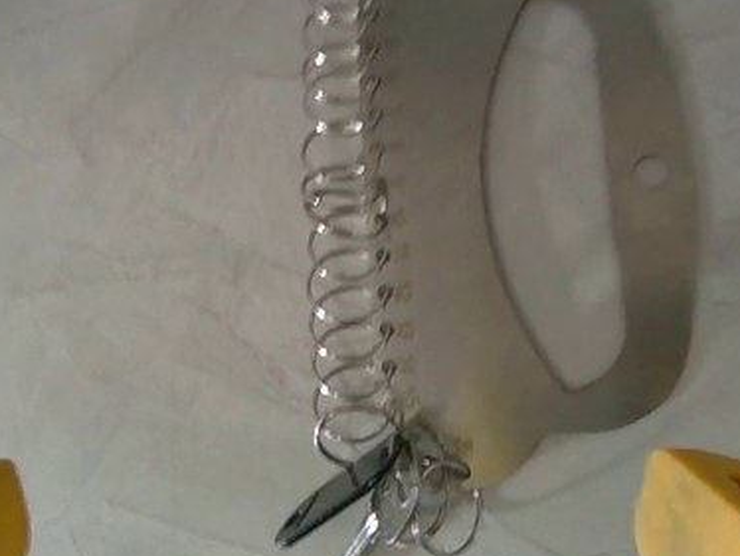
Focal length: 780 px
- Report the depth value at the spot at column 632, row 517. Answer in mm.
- around 193 millimeters
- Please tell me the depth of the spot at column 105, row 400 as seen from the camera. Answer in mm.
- around 255 millimeters
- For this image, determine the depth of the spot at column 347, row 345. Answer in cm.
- around 22.4 centimeters
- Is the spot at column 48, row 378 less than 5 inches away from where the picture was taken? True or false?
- false
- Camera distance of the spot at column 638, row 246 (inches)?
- around 7.7 inches
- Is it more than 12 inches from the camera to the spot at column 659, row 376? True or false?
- false
